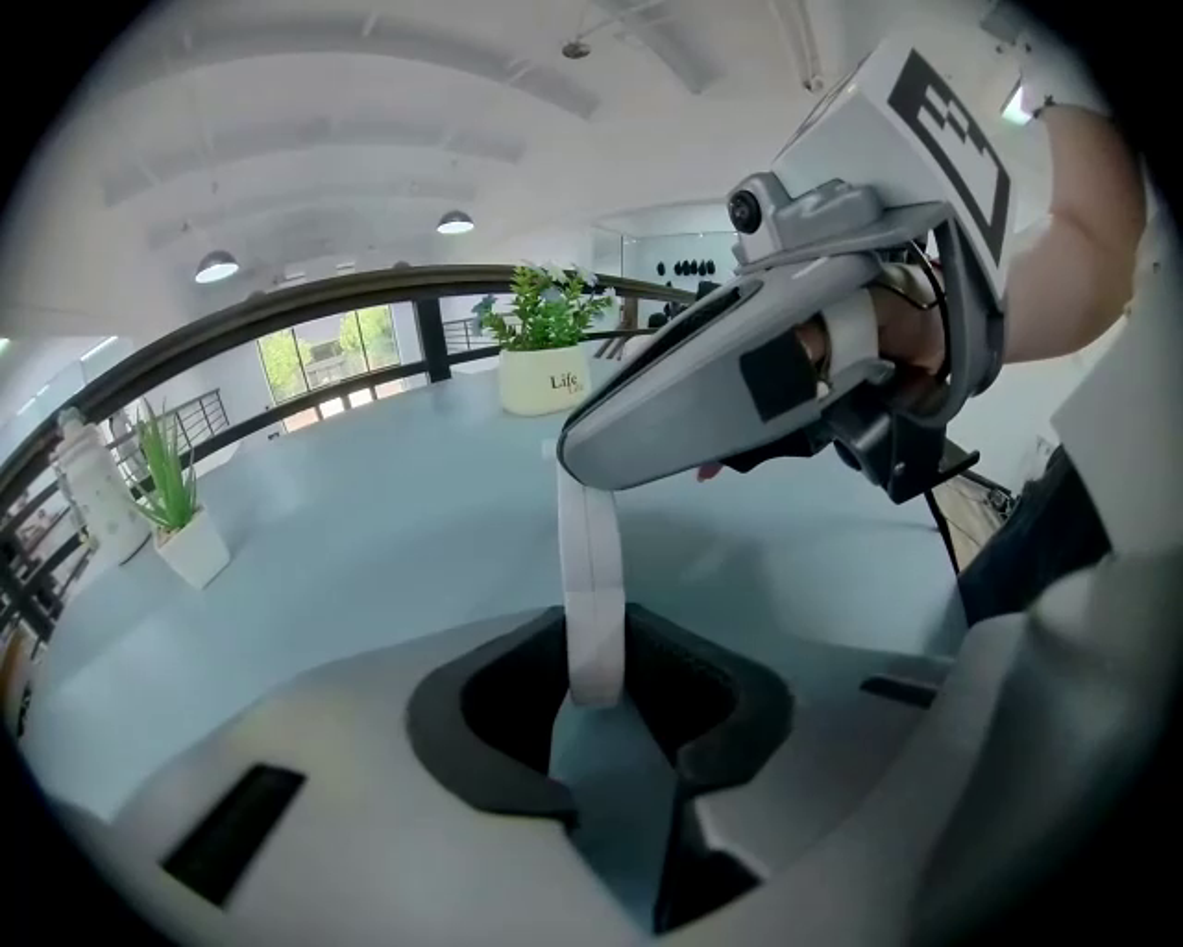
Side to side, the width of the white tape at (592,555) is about 1.7 cm.
